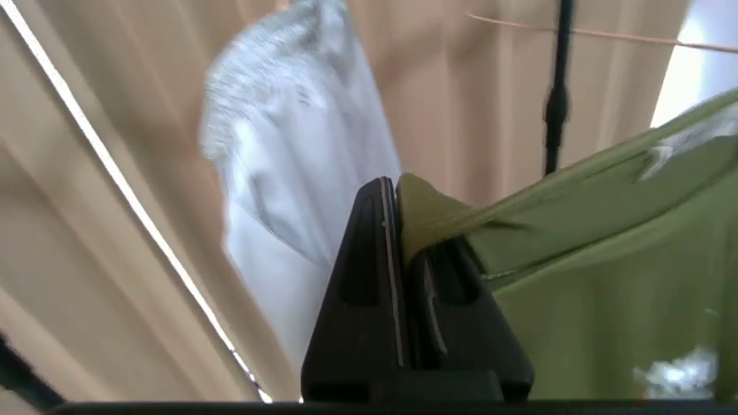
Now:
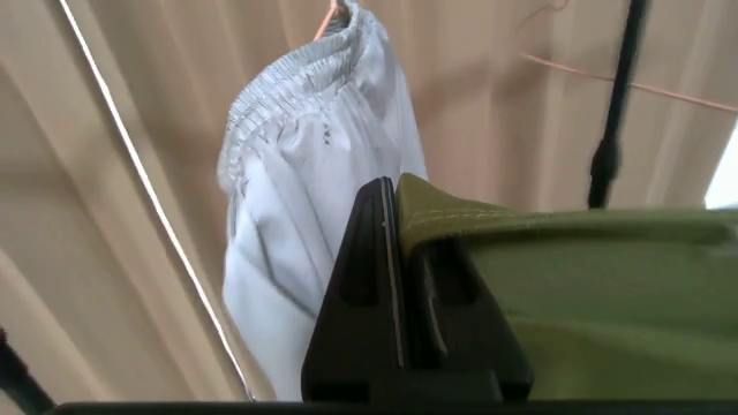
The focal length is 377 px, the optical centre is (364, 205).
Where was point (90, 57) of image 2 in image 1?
[39, 53]
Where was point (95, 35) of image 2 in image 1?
[41, 29]
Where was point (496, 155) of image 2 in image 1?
[457, 114]
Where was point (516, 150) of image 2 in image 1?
[475, 107]
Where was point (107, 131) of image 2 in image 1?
[70, 130]
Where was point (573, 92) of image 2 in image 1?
[522, 46]
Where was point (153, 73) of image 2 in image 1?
[110, 64]
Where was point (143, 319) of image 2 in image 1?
[134, 317]
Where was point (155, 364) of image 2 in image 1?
[152, 360]
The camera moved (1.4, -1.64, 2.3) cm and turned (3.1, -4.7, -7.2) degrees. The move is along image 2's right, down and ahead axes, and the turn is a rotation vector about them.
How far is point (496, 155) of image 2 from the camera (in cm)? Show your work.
In image 1: (457, 114)
Lens distortion: small
With the camera's turn undone = (457, 114) rotated by (-3.1, 4.7, 7.2) degrees = (499, 148)
Parallax in y = 148 - 155 = -7 px, too small to triangulate
Depth by eye ≈ 70.6 cm
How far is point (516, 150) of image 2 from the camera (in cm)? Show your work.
In image 1: (475, 107)
Lens distortion: small
With the camera's turn undone = (475, 107) rotated by (-3.1, 4.7, 7.2) degrees = (518, 143)
Parallax in y = 143 - 150 = -7 px, too small to triangulate
Depth by eye ≈ 71.3 cm
